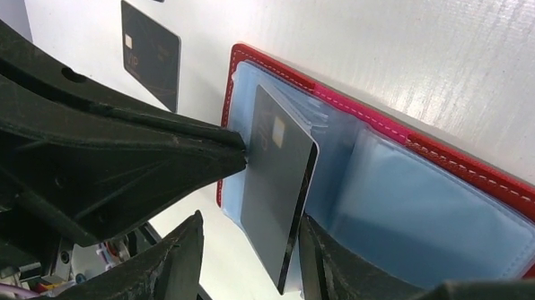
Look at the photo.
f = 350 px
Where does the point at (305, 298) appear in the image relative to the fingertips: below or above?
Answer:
below
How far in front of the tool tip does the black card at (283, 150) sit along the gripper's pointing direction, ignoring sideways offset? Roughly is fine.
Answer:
about 2 cm
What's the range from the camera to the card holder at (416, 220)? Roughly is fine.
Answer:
about 12 cm
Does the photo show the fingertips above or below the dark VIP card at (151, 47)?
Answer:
below
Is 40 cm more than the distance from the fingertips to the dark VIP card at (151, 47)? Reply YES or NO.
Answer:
YES
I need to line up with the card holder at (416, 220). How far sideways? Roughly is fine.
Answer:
right: 6 cm
